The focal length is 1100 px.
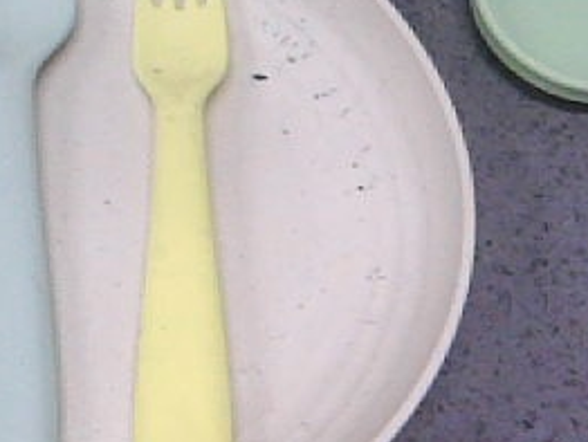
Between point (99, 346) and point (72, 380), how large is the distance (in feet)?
0.035

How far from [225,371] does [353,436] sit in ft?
0.111

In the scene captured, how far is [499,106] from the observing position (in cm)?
32.5

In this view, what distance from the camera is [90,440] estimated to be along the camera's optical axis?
0.256 meters

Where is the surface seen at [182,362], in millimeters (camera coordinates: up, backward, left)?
(-33, -256, 26)

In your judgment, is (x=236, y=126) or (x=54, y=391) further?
(x=236, y=126)

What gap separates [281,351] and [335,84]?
0.081 m

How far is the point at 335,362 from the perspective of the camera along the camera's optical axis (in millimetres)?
274

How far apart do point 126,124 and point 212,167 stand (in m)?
0.025

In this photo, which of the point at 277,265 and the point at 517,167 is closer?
the point at 277,265

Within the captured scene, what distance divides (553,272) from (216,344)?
0.098 meters

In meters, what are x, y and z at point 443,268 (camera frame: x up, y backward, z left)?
(-0.012, -0.276, -0.038)

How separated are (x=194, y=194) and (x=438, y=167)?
0.064 metres

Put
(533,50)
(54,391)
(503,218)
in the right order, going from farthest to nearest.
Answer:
(533,50) > (503,218) > (54,391)

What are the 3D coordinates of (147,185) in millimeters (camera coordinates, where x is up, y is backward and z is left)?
(9, -294, 38)

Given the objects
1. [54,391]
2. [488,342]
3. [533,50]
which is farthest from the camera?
[533,50]

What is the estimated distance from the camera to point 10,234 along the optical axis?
0.907 feet

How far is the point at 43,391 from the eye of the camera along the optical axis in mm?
259

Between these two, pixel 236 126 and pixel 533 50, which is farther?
pixel 533 50

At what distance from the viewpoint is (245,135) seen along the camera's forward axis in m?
0.305

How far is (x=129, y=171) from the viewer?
0.967 ft

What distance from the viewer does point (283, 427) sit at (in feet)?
0.866

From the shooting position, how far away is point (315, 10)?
12.28 inches
